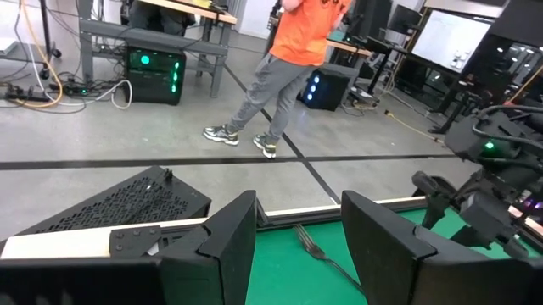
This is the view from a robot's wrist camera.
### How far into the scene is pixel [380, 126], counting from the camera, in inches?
Close to 146.7in.

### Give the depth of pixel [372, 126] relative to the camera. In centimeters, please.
Pixel [372, 126] sits about 363.8cm away.

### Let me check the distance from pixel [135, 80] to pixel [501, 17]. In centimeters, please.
The distance is about 498.6cm.

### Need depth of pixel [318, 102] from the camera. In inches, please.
It's about 137.7in away.

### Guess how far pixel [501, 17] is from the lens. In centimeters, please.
About 397.2cm.

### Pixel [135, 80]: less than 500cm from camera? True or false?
True.

